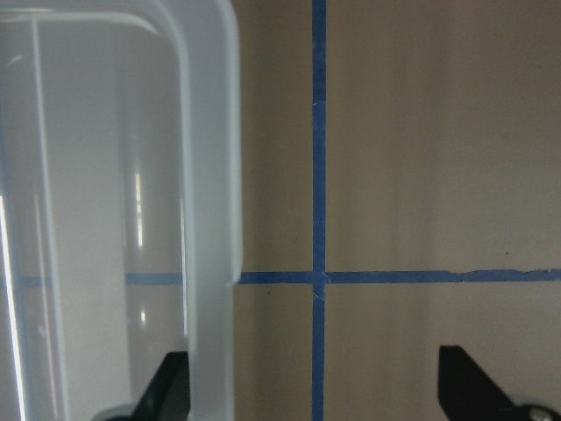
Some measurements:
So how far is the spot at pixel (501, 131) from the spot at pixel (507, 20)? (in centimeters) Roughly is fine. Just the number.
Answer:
8
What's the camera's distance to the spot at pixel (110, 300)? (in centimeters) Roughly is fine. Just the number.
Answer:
33
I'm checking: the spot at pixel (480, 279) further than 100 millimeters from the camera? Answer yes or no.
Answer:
Yes.
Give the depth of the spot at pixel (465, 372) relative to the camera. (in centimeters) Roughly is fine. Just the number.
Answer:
13
